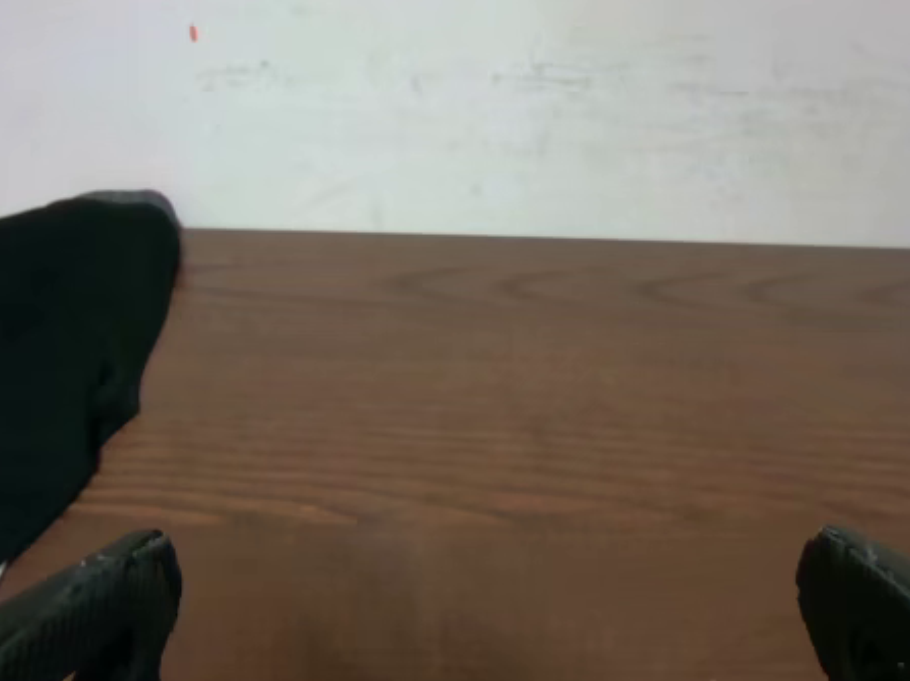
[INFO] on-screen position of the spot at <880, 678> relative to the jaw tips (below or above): below
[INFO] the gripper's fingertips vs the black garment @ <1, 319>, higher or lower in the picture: lower
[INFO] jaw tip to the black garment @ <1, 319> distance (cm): 44.0
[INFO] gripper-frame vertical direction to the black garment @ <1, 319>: down
